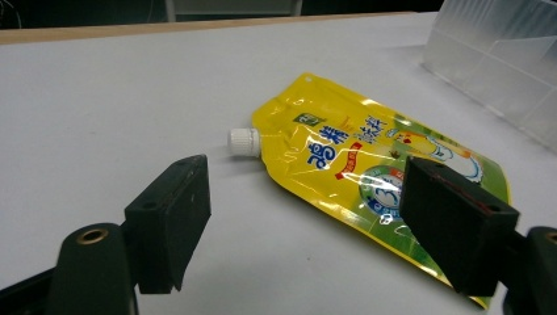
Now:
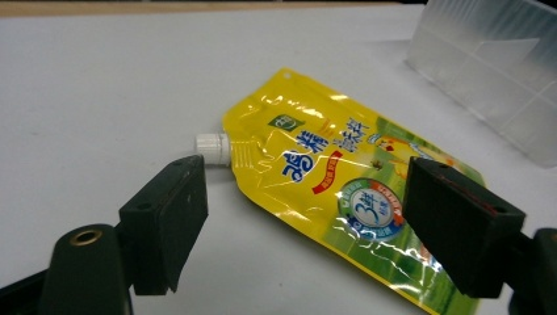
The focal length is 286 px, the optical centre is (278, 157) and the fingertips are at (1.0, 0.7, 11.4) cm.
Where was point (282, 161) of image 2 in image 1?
[307, 152]
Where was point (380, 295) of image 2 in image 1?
[401, 270]
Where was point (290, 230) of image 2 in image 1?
[317, 211]
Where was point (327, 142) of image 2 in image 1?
[348, 135]
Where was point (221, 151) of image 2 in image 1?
[252, 143]
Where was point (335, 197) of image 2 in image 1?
[356, 182]
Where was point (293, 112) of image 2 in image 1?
[315, 110]
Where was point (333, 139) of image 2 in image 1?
[353, 133]
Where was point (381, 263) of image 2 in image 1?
[402, 239]
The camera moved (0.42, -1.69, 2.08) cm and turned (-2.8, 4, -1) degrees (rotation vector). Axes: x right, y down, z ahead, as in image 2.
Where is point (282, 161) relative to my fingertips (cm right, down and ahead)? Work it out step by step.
Same point in image 1: (307, 152)
Lens distortion: small
Without the rotation = (307, 152) rotated by (2.8, -4, 1) degrees = (287, 138)
Shift in y = 138 - 161 = -23 px
Pixels from centre = 138 - 157 = -19 px
Depth = (focal length * move down - pixels from centre * move ahead) / shift = (286 * (-1.69) - (-19) * 2.08) / (-23) = (-483.34 - (-39.52)) / (-23) = -443.82 / (-23) = 19.3 cm
Right of the camera = (x - centre x) * depth / focal length = (282 - 278) * 19.3 / 286 = 0.3 cm
Down from the camera = (y - centre y) * depth / focal length = (161 - 157) * 19.3 / 286 = 0.3 cm
From the fingertips = (right, down, depth) - fingertips = (0.3, 0.3, 19.3) - (1.0, 0.7, 11.4) = (-0.7, -0.4, 7.9) cm
Between the fingers? no
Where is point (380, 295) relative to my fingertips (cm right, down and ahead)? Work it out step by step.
Same point in image 1: (401, 270)
Lens distortion: small
Without the rotation = (401, 270) rotated by (2.8, -4, 1) degrees = (374, 253)
Shift in y = 253 - 295 = -42 px
Pixels from centre = 253 - 157 = 96 px
Depth = (focal length * move down - pixels from centre * move ahead) / shift = (286 * (-1.69) - 96 * 2.08) / (-42) = (-483.34 - 199.68) / (-42) = -683.02 / (-42) = 16.3 cm
Right of the camera = (x - centre x) * depth / focal length = (380 - 278) * 16.3 / 286 = 5.8 cm
Down from the camera = (y - centre y) * depth / focal length = (295 - 157) * 16.3 / 286 = 7.9 cm
From the fingertips = (right, down, depth) - fingertips = (5.8, 7.9, 16.3) - (1.0, 0.7, 11.4) = (4.8, 7.2, 4.9) cm
Between the fingers? no
